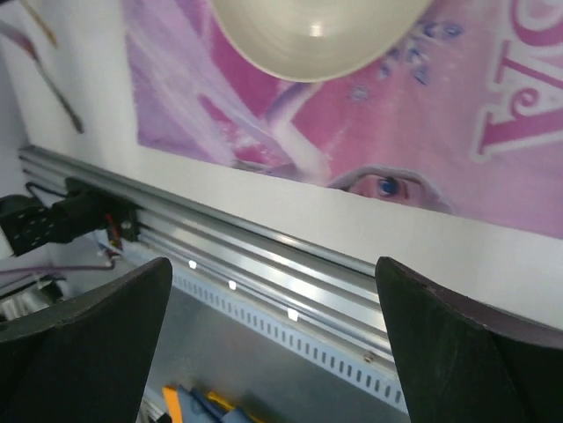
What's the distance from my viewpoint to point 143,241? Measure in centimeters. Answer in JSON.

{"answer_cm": 54.2}

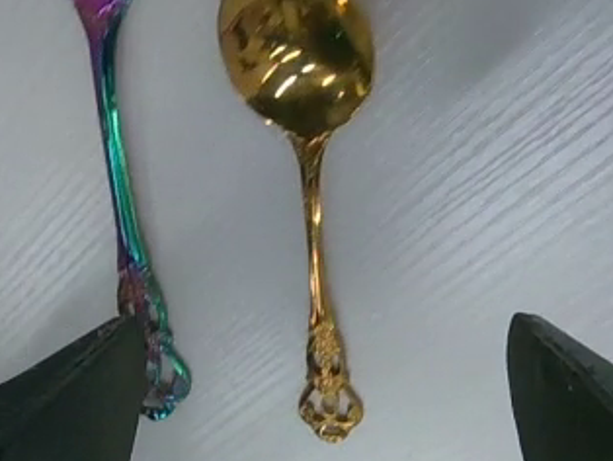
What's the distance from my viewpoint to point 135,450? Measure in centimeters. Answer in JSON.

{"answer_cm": 27.5}

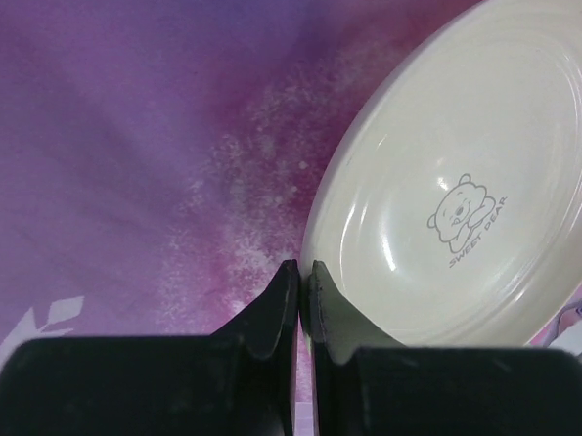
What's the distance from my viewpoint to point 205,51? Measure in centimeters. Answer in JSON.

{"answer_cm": 13.6}

